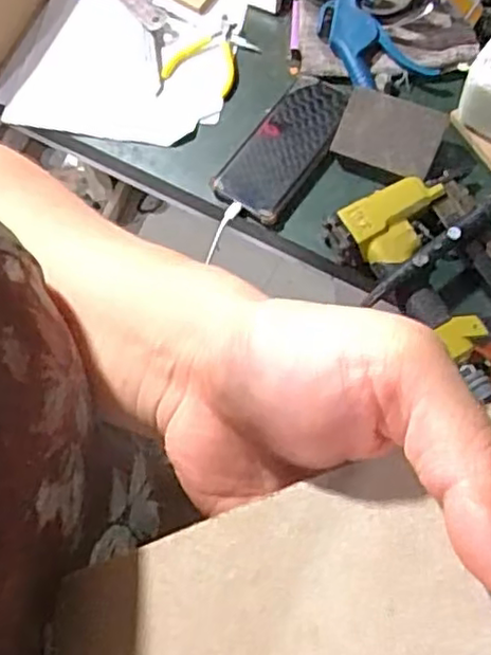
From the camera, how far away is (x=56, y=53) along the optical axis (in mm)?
815

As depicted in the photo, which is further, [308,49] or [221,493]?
[308,49]

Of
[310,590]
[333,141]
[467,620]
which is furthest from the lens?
[333,141]

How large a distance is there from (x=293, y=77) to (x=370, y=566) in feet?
2.13

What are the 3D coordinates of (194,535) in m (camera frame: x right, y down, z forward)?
(-0.013, 0.055, 0.192)

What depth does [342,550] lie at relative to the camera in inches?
6.62

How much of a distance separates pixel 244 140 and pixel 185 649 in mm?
612

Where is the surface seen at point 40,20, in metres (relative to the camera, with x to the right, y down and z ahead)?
(-0.247, -0.371, 0.839)

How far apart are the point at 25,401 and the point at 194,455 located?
1.86 inches

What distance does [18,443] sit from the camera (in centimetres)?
18.0

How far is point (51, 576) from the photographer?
19.2 centimetres

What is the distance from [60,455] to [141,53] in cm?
68.1

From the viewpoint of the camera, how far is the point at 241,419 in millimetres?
183

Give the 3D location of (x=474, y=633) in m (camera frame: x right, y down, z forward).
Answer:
(0.048, 0.064, 0.148)

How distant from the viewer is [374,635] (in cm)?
16.0

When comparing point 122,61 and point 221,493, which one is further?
point 122,61

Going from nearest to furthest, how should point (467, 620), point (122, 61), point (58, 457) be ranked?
point (467, 620) < point (58, 457) < point (122, 61)

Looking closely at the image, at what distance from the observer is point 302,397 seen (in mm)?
163

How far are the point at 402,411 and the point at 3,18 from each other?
0.85 meters

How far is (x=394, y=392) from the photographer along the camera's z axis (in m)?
0.15

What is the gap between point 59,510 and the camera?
0.19 meters

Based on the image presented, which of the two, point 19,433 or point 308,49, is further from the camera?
point 308,49

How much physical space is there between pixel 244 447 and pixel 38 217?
144mm
